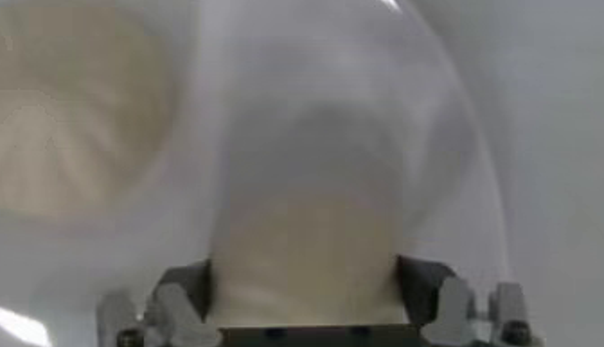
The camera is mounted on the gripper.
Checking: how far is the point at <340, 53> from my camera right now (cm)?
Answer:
23.4 cm
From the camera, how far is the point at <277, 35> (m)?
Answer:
0.233 m
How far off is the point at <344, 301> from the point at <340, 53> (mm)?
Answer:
96 mm
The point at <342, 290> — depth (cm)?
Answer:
22.4 cm
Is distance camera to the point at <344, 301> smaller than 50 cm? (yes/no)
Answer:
yes
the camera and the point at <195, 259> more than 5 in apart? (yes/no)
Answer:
yes
